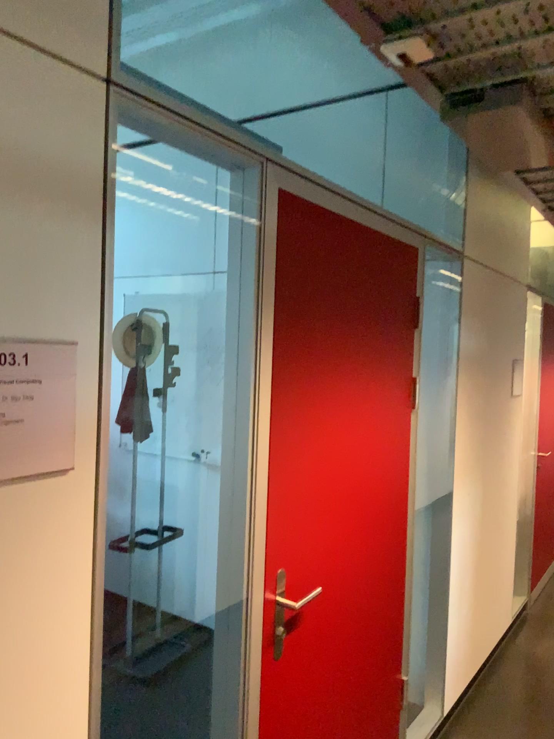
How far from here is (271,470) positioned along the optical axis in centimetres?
152

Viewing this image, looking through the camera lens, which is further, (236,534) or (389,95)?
(389,95)

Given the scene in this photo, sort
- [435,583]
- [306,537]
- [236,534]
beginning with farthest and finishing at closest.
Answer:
1. [435,583]
2. [306,537]
3. [236,534]

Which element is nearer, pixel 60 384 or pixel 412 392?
pixel 60 384

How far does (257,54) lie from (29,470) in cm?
303

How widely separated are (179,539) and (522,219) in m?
2.68

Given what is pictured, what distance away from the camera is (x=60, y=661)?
1025 millimetres

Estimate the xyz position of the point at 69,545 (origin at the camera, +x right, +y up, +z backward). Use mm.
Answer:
(-349, -311, -1035)

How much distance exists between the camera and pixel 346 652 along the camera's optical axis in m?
1.89

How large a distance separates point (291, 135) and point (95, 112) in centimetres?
236

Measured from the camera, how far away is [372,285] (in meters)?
1.95

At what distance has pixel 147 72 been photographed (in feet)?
11.4

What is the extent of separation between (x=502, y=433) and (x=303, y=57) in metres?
2.29

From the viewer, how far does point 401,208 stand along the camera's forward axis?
9.50ft

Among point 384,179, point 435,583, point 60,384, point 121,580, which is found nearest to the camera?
point 60,384

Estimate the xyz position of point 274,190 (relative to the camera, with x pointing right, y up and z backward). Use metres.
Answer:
(0.00, 0.42, -1.50)

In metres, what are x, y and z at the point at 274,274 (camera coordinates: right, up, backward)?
(0.00, 0.21, -1.51)

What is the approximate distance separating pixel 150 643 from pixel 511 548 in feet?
7.27

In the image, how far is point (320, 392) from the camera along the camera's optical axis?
1.70 metres

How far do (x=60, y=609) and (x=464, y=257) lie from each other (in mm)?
2224

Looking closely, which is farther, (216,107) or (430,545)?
(216,107)

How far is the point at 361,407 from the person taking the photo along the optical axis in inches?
75.0

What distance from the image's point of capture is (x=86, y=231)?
1.04 meters
